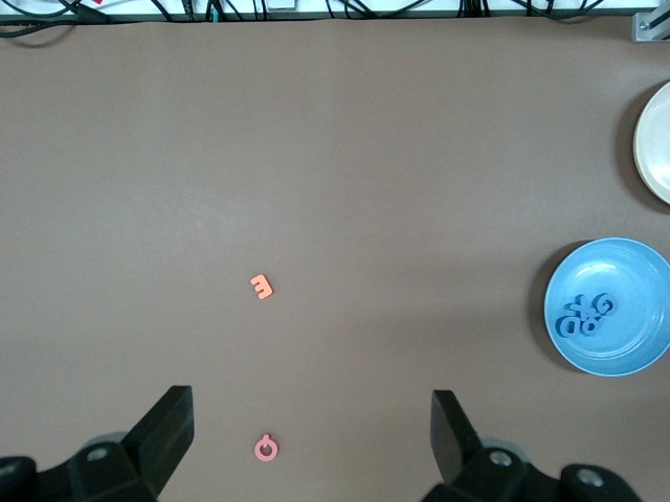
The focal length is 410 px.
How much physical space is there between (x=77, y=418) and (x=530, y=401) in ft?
2.186

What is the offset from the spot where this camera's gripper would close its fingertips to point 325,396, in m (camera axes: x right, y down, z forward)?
(-0.009, 0.145, 0.429)

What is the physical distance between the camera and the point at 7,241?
0.578 metres

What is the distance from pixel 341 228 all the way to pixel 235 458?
1.223ft

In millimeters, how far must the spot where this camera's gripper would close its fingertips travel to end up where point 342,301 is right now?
426

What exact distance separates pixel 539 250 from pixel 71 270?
682 millimetres

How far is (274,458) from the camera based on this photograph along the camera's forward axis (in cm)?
59.4

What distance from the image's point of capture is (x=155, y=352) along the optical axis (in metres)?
0.586

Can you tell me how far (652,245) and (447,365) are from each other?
1.163 ft

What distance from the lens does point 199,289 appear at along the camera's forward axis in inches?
23.04

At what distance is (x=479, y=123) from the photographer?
58.9 centimetres

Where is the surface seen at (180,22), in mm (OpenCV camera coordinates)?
(-229, -338, 583)

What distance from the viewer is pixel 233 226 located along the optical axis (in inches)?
23.00

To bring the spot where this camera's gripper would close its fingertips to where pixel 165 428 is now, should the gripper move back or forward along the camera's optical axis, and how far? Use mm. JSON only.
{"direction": "back", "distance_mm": 37}

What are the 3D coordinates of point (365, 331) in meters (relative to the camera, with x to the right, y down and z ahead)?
(0.040, 0.110, 0.592)

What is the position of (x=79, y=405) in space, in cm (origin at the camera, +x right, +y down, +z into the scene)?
(-37.8, 21.9, 58.6)

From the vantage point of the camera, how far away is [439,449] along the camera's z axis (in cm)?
13.8

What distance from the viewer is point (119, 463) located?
101mm

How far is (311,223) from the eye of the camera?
586mm

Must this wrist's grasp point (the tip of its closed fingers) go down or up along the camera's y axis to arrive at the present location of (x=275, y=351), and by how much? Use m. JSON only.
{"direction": "down", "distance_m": 0.078}

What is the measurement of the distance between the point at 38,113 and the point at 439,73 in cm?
57.9

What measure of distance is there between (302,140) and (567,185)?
39.6 centimetres
